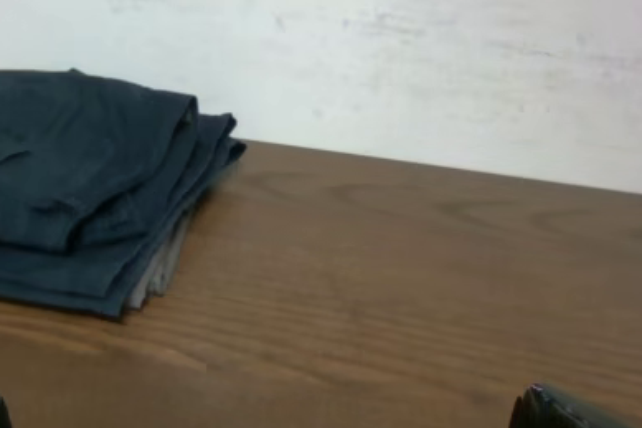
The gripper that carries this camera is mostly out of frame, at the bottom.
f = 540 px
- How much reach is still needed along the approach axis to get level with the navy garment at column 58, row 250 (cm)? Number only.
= 23
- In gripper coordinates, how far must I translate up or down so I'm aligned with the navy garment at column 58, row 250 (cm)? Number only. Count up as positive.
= -9
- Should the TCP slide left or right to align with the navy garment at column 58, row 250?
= left
